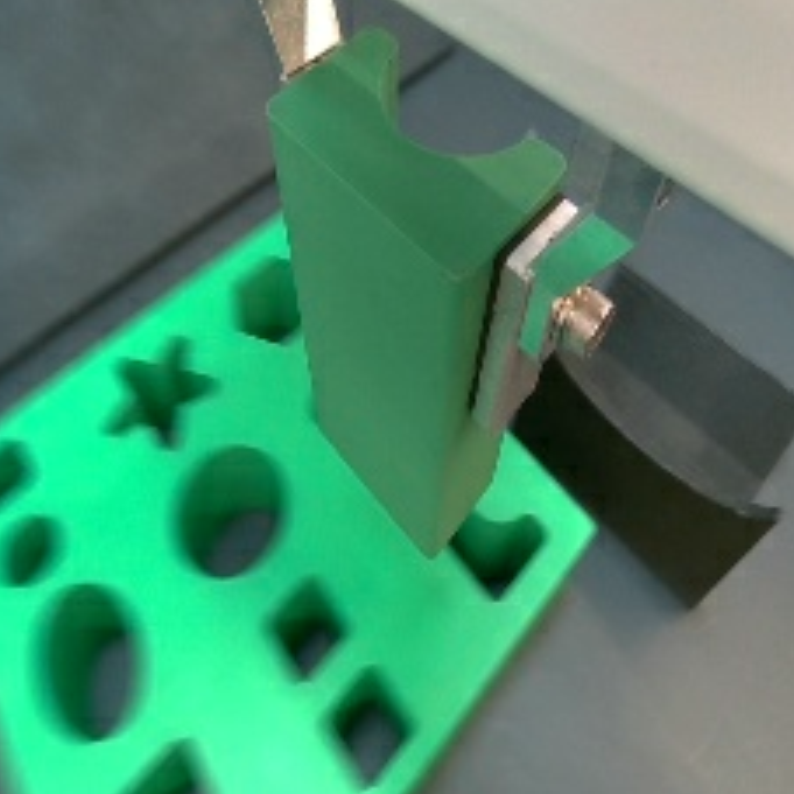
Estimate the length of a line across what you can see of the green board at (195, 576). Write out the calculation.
Real size: about 23.9 cm
Opposite edges: (19, 410), (419, 786)
Size in pixels = sqrt((419 - 19)^2 + (786 - 410)^2) = 549 px
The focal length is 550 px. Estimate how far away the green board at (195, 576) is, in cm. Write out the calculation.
Distance = focal length * real size / size in pixels = 550 * 23.9 / 549 = 23.9 cm
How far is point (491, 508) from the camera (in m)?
0.254
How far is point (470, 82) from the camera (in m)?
0.501
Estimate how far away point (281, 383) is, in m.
0.287
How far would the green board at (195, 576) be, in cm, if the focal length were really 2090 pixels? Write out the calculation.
Distance = focal length * real size / size in pixels = 2090 * 23.9 / 549 = 91.0 cm
